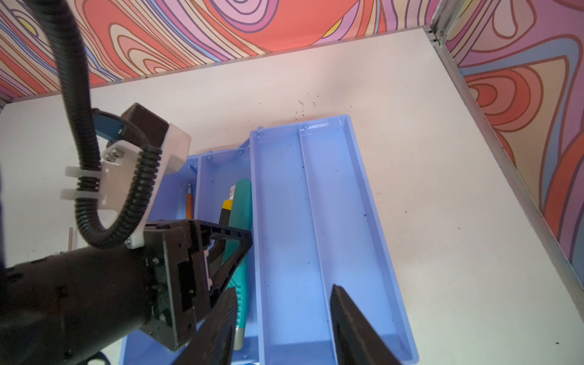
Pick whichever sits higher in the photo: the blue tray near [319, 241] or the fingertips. the blue tray near [319, 241]
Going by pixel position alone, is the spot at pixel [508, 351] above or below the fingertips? below
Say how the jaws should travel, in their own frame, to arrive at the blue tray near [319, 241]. 4.3 cm right, 6.2 cm down, 10.4 cm forward
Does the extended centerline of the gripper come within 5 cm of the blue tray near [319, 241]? no
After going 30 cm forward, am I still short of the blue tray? no
